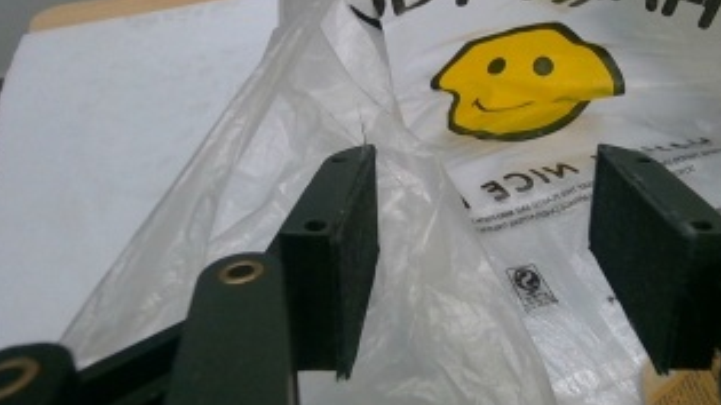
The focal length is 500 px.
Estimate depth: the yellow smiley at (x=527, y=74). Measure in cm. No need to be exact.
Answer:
About 28cm.
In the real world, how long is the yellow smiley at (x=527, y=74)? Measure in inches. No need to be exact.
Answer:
About 4in.
